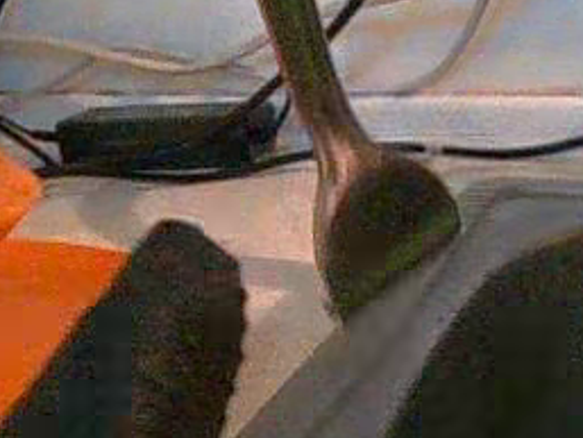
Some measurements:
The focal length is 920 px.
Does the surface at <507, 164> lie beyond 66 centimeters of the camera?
nope
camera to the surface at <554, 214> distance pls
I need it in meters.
0.442 meters
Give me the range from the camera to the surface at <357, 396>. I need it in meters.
0.278 meters
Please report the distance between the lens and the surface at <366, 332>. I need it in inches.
12.7 inches
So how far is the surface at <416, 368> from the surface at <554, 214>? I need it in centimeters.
17.2 centimeters
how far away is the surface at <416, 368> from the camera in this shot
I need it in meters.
0.304 meters
